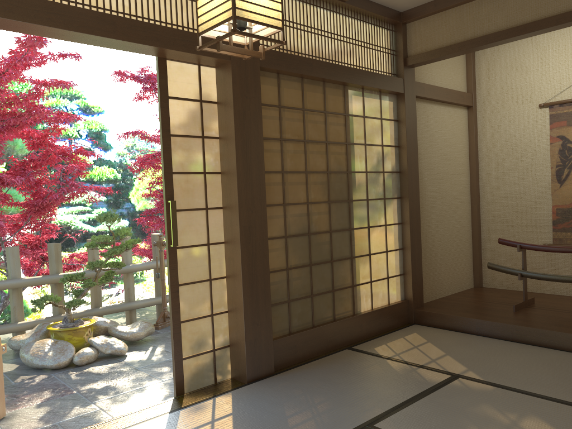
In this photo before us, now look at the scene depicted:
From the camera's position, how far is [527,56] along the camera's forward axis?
5264mm

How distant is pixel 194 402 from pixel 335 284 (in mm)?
1566

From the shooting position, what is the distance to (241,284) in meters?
3.42

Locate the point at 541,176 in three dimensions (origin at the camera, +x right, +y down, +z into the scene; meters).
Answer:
(2.70, -0.40, 5.23)

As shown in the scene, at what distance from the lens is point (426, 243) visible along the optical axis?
201 inches

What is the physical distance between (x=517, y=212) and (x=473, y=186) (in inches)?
21.7

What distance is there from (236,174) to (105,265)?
2243 mm

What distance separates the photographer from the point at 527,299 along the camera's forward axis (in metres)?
4.71

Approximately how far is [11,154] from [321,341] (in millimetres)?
6745

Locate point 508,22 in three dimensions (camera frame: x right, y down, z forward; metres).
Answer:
(1.83, -1.57, 4.06)

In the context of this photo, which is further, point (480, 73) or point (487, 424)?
point (480, 73)

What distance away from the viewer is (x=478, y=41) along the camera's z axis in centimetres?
422

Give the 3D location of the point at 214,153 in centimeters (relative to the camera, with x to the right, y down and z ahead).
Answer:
(-51, -43, 352)

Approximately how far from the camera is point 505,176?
5.50 metres

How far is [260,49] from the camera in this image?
5.96 feet

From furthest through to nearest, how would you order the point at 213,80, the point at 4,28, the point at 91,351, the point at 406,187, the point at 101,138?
the point at 101,138 → the point at 406,187 → the point at 91,351 → the point at 213,80 → the point at 4,28

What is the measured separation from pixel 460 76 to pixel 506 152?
1.00 m

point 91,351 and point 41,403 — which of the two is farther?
point 91,351

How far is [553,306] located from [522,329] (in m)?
0.84

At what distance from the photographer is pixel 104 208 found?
9.13 meters

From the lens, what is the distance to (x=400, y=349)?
13.2 feet

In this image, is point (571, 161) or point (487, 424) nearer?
point (487, 424)

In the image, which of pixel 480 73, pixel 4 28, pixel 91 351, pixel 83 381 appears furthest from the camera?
pixel 480 73
